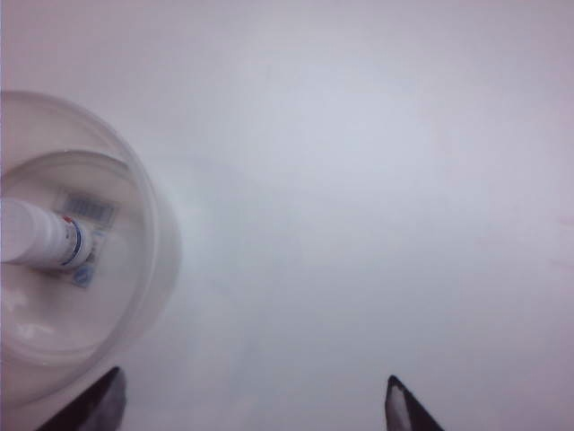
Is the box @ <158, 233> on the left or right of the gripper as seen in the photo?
left
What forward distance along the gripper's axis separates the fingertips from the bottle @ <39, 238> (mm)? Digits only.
105
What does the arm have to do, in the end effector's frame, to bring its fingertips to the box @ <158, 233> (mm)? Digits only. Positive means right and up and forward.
(-83, -71, 161)
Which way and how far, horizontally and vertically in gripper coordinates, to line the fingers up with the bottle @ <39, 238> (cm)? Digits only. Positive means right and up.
(-12.0, -3.7)
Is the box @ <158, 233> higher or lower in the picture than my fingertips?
higher
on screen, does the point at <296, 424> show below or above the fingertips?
below
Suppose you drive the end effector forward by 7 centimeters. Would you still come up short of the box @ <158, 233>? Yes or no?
yes
